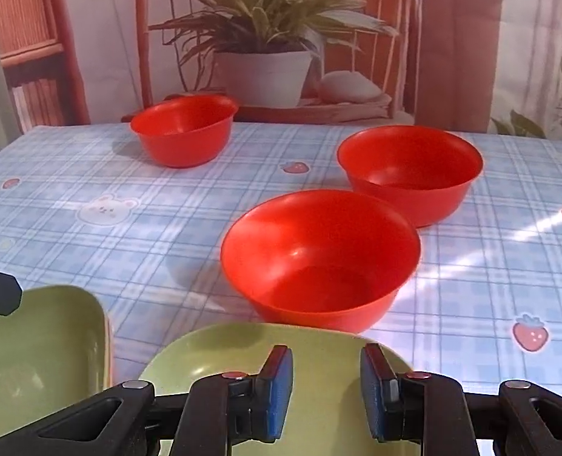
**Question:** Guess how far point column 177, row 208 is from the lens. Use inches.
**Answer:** Approx. 16.0 inches.

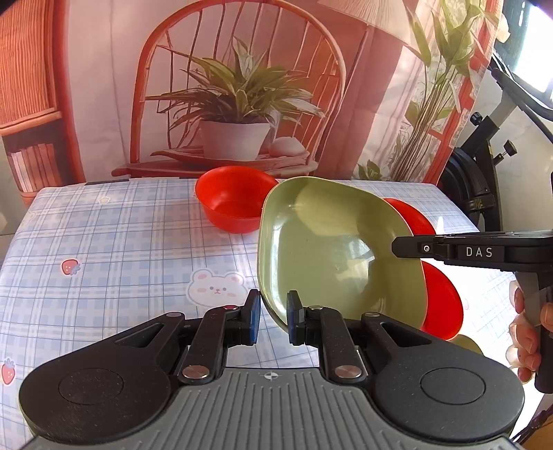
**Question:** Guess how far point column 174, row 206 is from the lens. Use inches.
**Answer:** Approx. 14.1 inches.

